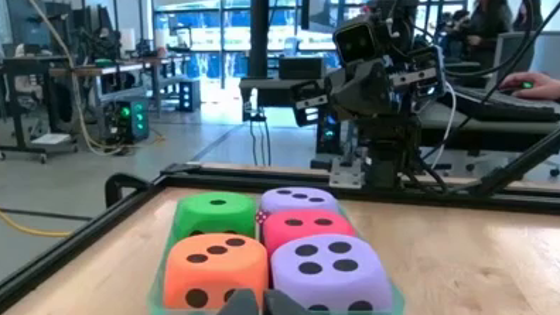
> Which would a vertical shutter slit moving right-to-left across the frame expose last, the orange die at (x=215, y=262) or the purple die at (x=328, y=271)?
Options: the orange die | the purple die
the orange die
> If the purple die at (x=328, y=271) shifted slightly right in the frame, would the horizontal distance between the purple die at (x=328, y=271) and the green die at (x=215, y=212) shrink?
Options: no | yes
no
